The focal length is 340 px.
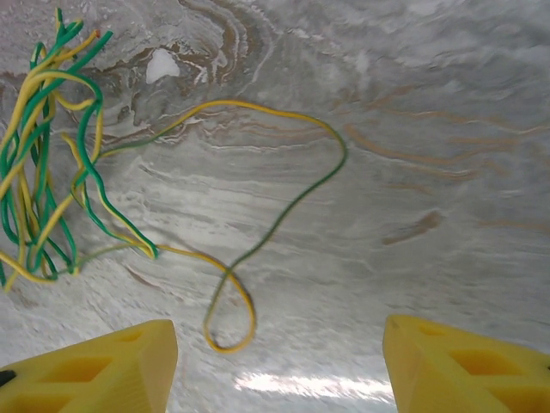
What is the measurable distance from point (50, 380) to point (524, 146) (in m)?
0.152

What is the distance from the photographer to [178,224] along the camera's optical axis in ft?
0.556

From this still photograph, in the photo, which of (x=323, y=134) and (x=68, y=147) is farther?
(x=68, y=147)

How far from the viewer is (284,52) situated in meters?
0.152

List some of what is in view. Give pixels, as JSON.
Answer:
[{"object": "yellow-green strand", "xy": [343, 155]}]

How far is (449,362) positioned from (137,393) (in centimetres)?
6.5

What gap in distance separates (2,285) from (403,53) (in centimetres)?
25.4

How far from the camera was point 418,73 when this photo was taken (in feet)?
0.430

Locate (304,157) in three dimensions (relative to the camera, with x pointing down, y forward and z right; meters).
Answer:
(-0.021, 0.147, 0.012)

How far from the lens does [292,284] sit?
0.147m

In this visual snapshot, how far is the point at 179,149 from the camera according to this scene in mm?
171

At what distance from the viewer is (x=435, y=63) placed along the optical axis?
5.08 inches

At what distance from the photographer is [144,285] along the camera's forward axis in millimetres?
176

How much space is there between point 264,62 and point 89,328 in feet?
0.565

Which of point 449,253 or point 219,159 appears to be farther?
point 219,159

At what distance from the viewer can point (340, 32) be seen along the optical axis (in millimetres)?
143

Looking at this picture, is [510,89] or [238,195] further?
[238,195]

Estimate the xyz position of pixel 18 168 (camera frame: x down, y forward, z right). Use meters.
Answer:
(-0.019, 0.163, -0.127)
